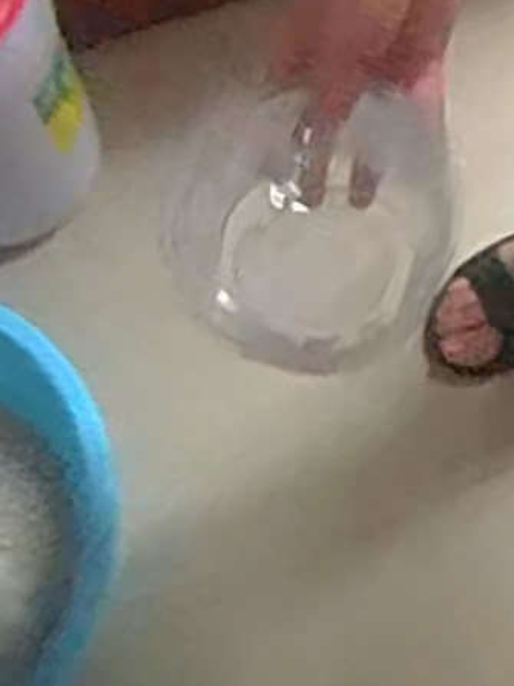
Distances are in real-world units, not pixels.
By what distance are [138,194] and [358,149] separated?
1.731 ft

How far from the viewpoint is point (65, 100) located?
0.947 meters

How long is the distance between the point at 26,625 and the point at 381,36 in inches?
20.63

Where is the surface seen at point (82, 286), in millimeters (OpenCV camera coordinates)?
(-152, -50, 1044)

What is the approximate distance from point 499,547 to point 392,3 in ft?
1.760

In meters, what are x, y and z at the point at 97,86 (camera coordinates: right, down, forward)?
(-0.141, -0.225, 1.033)

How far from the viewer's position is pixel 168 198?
1.066 meters

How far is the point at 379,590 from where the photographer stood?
93.0 centimetres

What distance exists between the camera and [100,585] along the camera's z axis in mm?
856

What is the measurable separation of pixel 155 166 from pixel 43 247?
4.88 inches

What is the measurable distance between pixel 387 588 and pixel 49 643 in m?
0.256

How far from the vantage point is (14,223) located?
999 mm

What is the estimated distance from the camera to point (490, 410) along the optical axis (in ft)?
3.153

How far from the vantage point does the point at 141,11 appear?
1036 mm

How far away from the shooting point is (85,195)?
1.045 m

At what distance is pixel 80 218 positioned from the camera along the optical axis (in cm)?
104.6

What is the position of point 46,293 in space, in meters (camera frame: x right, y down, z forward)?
(-0.181, -0.043, 1.033)
